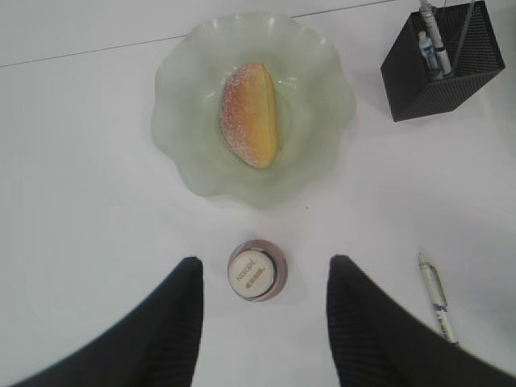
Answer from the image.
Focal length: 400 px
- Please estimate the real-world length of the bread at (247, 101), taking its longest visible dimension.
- About 0.11 m.
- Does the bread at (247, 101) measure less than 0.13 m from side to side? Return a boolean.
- true
